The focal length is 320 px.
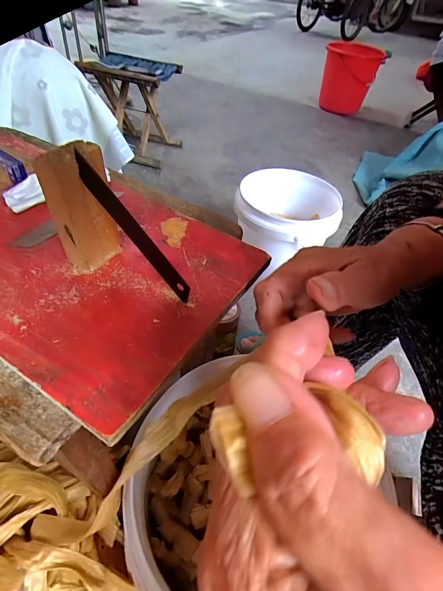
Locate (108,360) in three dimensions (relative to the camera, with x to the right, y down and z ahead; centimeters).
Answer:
(-6.2, 3.6, 17.4)

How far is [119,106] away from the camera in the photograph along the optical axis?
1.16 m

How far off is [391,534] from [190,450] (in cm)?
38.4

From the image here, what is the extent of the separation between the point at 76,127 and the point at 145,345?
482 millimetres

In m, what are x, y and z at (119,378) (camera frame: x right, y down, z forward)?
(-0.054, 0.044, 0.168)

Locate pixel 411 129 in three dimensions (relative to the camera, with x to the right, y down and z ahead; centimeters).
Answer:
(112.3, -98.5, 189.0)

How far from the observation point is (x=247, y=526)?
0.07 m

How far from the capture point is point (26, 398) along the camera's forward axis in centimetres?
16.9

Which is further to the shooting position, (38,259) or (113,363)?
(38,259)

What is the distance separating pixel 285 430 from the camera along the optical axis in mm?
75

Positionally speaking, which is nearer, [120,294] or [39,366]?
[39,366]

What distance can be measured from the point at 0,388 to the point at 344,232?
1080mm

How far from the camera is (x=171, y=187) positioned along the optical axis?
1.17 meters

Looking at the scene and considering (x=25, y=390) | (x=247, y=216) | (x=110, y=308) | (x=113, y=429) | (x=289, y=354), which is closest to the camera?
(x=289, y=354)

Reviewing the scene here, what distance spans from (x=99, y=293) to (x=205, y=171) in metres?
1.12

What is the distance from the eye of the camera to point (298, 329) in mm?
110

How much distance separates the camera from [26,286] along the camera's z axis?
0.670ft

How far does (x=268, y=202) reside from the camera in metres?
0.83

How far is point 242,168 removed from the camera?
50.23 inches

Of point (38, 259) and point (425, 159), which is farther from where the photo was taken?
point (425, 159)

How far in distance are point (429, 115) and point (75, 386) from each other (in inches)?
96.86

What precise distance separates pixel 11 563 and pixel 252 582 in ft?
1.34

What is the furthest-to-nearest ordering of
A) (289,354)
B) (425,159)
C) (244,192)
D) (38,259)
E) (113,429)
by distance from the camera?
(425,159)
(244,192)
(38,259)
(113,429)
(289,354)
